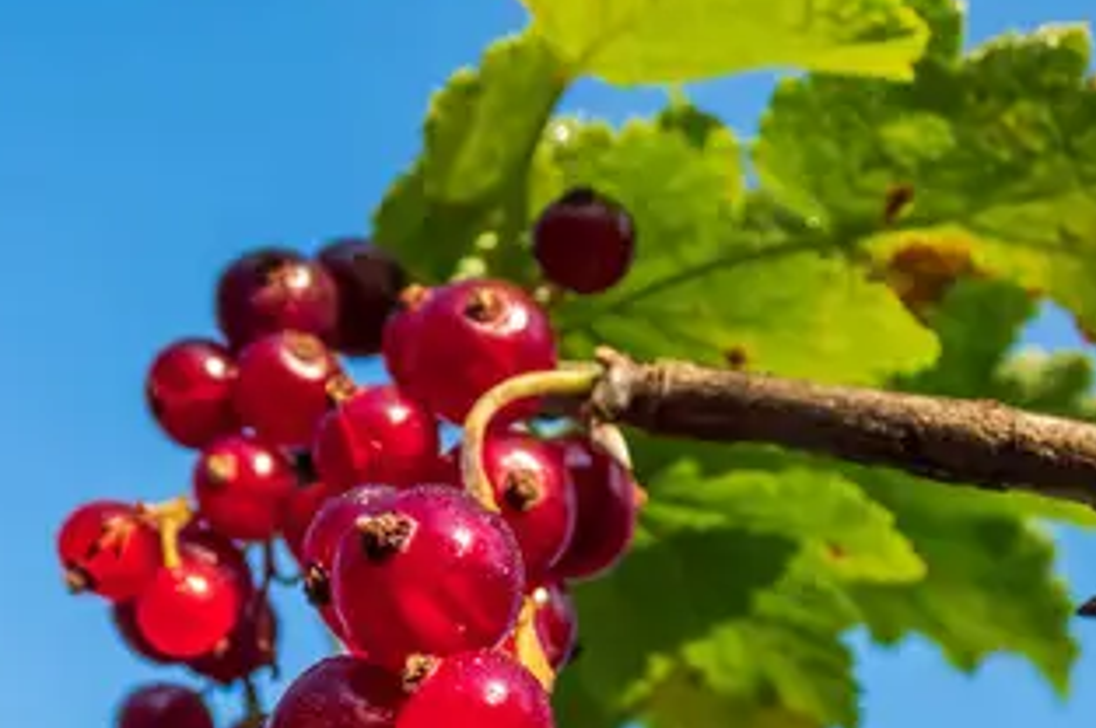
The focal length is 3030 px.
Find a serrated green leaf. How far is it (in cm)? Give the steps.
Pixel: (719, 264)
Opposite edges: (544, 148), (919, 369)
Size in pixels = sqrt((919 - 544)^2 + (369 - 148)^2) = 435 px
True size ≈ 2.7 cm
Depth = focal length * true size / size in pixels = 3030 * 2.7 / 435 = 18.8 cm
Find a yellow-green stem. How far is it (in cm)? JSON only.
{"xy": [512, 397], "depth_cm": 15.6}
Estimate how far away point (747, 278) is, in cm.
19.1
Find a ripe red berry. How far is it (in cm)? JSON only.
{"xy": [425, 579], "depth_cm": 13.7}
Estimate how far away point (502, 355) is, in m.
0.16
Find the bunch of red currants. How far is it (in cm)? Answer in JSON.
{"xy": [407, 684], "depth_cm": 13.9}
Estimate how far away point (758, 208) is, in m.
0.19
